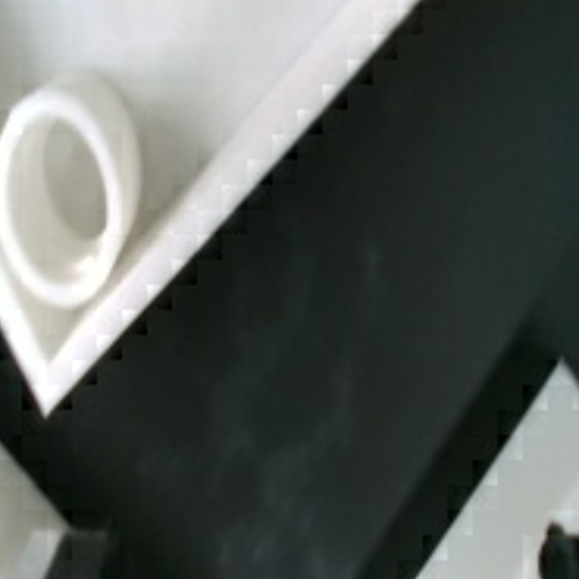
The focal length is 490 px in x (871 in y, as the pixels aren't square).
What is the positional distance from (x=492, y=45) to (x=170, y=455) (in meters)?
0.136

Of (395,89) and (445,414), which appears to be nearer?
(395,89)

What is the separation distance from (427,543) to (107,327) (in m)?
0.131

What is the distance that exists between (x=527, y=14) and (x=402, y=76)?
4.2cm

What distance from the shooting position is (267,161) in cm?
13.2

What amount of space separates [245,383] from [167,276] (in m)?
0.049

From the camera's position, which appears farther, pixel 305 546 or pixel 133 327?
pixel 305 546

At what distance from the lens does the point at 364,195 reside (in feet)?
0.548

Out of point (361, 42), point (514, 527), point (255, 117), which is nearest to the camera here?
point (361, 42)

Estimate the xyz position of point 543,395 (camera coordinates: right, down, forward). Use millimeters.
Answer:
(96, 23, 185)

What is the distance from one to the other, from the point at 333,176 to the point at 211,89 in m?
0.043

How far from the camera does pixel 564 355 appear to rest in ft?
0.608

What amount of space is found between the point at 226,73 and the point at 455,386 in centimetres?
10.4

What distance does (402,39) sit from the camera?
0.158 m

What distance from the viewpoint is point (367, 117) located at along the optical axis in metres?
0.162

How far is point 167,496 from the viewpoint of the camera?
0.602 feet

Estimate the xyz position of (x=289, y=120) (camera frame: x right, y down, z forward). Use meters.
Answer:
(0.000, -0.025, 0.130)

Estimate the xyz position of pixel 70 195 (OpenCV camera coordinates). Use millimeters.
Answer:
(-68, -16, 157)

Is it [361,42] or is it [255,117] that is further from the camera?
[255,117]

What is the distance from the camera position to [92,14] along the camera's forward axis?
0.149 meters

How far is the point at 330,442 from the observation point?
0.184 metres

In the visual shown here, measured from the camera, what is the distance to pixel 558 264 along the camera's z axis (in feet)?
0.583

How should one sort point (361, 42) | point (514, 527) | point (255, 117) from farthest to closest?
1. point (514, 527)
2. point (255, 117)
3. point (361, 42)
